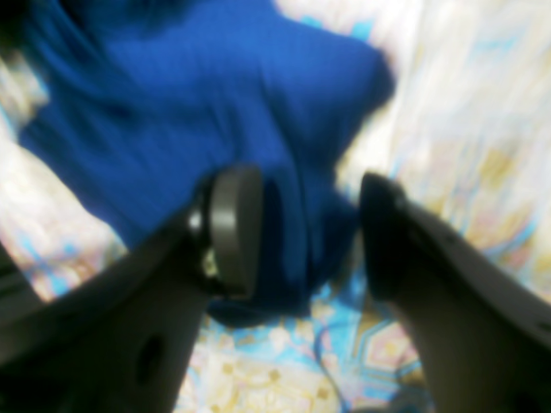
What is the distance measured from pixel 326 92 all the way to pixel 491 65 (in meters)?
0.098

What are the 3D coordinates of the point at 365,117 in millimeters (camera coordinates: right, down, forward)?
(56, -54, 188)

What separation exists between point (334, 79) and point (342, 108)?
0.016 m

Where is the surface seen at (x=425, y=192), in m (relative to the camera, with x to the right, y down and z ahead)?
(0.091, -0.009, 0.182)

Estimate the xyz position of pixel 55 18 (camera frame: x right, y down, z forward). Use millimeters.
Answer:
(-133, -115, 203)

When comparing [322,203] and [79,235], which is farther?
[79,235]

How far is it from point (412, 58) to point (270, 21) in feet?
0.285

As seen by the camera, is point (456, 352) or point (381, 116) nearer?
point (456, 352)

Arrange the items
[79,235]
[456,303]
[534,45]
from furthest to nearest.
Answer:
[79,235], [534,45], [456,303]

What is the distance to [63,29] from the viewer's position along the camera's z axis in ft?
0.670

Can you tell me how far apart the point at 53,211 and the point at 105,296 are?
22.5cm

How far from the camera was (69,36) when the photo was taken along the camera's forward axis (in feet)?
0.671

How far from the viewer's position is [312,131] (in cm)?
18.0

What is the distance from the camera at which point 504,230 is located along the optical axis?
17.3 cm

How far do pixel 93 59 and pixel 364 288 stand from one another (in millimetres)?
222

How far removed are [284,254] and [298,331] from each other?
68 millimetres

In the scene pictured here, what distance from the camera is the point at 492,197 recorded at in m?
0.174

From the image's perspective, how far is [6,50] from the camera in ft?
0.807

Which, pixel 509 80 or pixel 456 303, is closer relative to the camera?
pixel 456 303

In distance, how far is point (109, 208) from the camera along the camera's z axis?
0.211 meters

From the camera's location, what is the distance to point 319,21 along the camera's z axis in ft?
0.630

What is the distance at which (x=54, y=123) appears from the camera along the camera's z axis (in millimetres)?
213

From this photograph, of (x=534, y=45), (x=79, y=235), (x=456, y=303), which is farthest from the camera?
(x=79, y=235)
